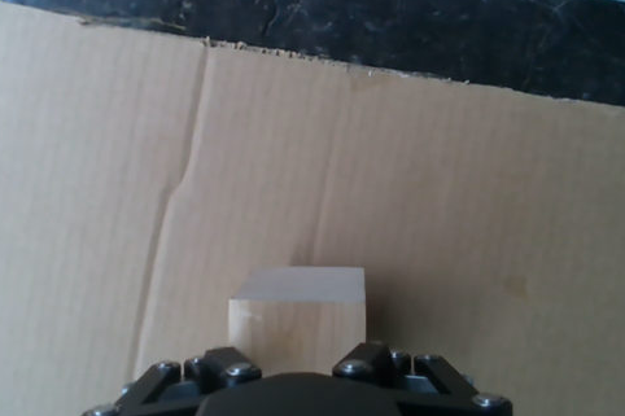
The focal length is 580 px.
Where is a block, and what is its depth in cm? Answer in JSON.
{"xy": [297, 316], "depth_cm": 18.9}
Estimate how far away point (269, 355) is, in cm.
19.0
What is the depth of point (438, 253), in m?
0.320
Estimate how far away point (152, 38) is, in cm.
32.9
